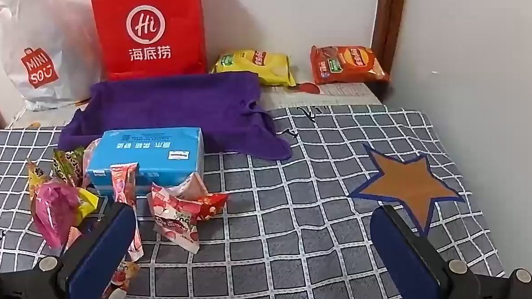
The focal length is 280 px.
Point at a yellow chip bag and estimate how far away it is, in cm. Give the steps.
Location: (271, 67)
Opposite edges: (216, 62), (290, 71)
Span in the image = √((290 - 216)² + (71 - 62)²) = 75 px
Physical span ≈ 16.7 cm
Distance = focal length · physical span / span in the image = 280 · 16.7 / 75 = 62.3 cm
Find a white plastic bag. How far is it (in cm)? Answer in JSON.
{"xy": [49, 39], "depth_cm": 43.8}
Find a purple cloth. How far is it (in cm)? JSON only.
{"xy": [219, 103], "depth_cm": 53.9}
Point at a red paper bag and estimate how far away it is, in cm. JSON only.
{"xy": [146, 10], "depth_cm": 49.2}
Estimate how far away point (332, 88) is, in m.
0.616
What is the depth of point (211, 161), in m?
0.417
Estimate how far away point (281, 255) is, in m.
0.286
